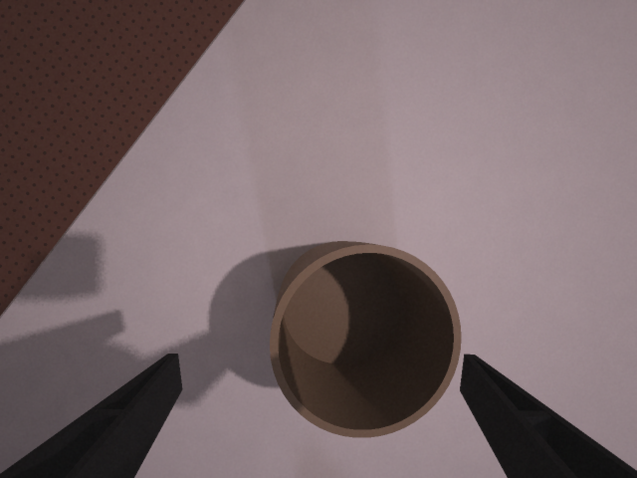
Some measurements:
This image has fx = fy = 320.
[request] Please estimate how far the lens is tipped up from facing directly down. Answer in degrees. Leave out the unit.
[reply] 6
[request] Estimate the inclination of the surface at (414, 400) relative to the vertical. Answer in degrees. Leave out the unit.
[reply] 0
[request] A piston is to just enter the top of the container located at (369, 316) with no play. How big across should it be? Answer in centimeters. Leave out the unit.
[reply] 8
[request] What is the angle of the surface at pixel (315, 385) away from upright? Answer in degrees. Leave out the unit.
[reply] 1
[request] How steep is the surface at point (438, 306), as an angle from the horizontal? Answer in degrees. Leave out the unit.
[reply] 90
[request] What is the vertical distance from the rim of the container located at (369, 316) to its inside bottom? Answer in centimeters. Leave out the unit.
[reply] 7
